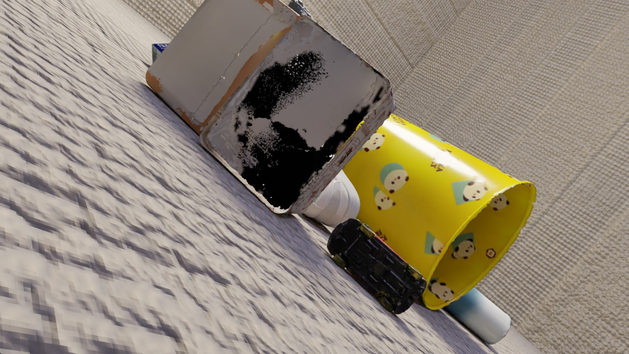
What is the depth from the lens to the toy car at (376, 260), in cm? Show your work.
Edge pixels: (334, 228), (415, 301)
True span across the line of sight ≈ 11.0 cm
Span in the image = sqrt((415 - 334)^2 + (301 - 228)^2) = 109 px
Focal length ≈ 450 px
Depth = focal length * true span / span in the image = 450 * 11.0 / 109 = 45.4 cm
